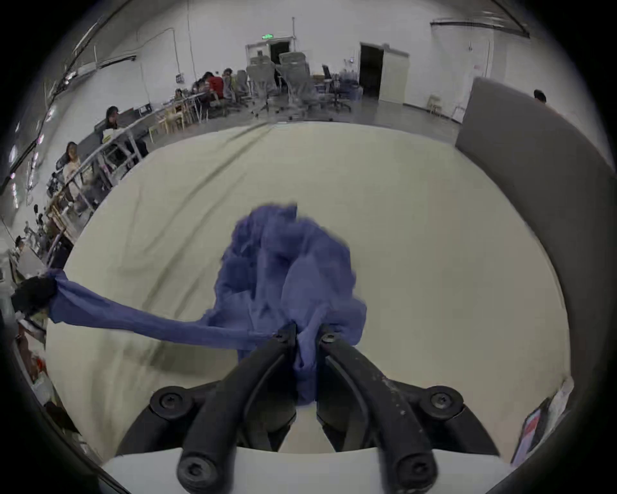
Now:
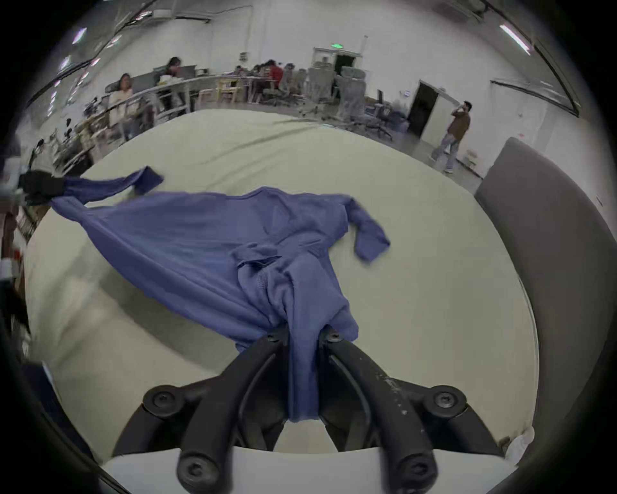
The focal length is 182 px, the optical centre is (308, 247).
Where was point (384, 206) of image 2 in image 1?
[359, 205]
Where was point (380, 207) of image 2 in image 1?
[355, 210]
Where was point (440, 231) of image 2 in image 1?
[432, 209]
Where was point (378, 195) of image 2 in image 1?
[349, 193]
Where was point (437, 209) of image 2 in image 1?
[422, 180]
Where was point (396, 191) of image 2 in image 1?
[369, 177]
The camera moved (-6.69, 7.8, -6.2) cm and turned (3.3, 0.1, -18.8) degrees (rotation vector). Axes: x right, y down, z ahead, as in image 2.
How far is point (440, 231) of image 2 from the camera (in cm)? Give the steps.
In image 1: (432, 209)
Lens distortion: too large to triangulate
Estimated depth ≈ 43.9 cm
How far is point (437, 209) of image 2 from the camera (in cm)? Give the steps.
In image 1: (422, 180)
Lens distortion: too large to triangulate
Estimated depth ≈ 52.6 cm
